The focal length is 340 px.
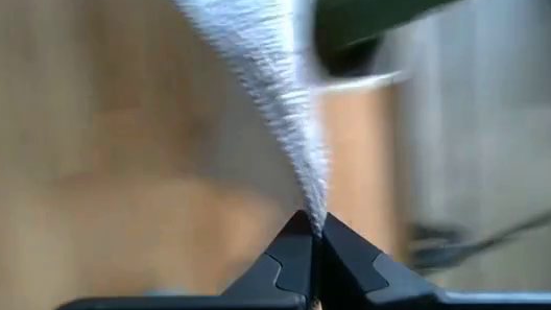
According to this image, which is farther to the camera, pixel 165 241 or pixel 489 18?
pixel 489 18

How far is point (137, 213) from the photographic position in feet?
1.067

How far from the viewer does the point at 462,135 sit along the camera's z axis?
158.6 centimetres

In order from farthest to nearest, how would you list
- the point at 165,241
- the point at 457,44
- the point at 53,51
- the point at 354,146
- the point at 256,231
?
the point at 457,44 > the point at 354,146 > the point at 256,231 > the point at 165,241 > the point at 53,51

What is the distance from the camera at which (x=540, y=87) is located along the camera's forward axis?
1.837 metres

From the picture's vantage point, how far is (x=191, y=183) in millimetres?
347

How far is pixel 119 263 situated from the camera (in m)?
0.320

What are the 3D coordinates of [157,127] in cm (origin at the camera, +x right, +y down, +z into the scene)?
(-11.4, -2.6, 33.0)

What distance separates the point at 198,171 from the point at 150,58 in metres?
0.117

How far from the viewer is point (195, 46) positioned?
13.47 inches

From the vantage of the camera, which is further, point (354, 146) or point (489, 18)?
point (489, 18)

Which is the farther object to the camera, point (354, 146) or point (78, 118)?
point (354, 146)

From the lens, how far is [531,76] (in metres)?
1.798

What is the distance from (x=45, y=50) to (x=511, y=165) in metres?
2.082

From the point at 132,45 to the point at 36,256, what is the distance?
0.204m

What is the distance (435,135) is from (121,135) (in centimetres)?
147.1

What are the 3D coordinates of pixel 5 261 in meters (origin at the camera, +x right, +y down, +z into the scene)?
(-0.225, 0.089, 0.282)

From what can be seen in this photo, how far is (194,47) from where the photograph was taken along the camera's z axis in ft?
1.121

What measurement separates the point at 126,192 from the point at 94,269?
76 millimetres

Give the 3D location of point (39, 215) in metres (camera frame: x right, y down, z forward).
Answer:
(-0.203, 0.052, 0.291)

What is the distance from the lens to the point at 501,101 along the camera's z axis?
170.0 cm

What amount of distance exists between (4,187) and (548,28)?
2429 mm

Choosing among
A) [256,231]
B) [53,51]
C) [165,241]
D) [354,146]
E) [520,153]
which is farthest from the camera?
[520,153]
